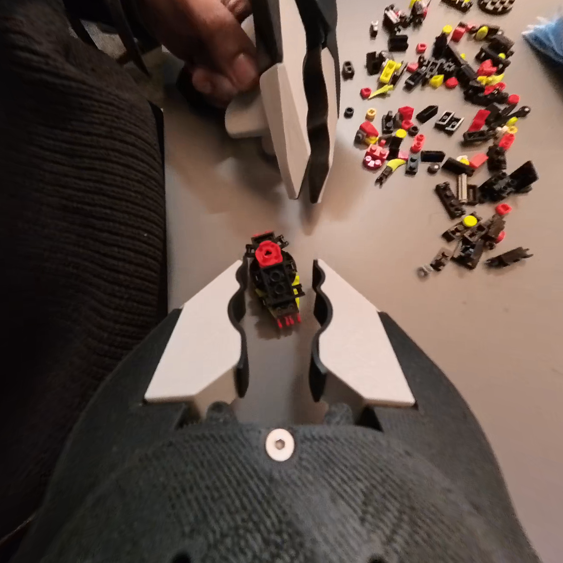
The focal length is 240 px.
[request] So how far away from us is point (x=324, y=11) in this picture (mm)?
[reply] 147 millimetres
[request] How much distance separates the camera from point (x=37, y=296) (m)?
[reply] 0.104 metres
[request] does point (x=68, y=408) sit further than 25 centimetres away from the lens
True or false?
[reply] False
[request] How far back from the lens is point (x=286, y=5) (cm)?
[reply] 12.0 centimetres
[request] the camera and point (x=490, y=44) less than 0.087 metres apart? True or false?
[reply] False
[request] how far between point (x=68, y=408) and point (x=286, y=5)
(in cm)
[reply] 24.1 centimetres
